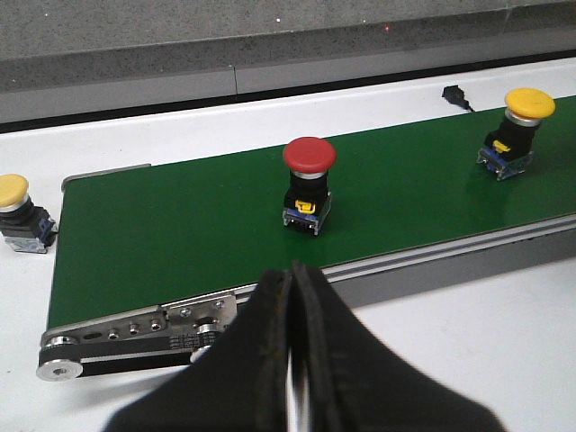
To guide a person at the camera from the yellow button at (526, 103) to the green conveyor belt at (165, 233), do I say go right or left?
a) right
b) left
b
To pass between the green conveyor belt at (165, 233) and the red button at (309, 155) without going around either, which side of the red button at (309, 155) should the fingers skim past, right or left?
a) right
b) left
b
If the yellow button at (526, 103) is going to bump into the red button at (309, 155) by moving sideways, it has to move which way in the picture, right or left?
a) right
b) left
b
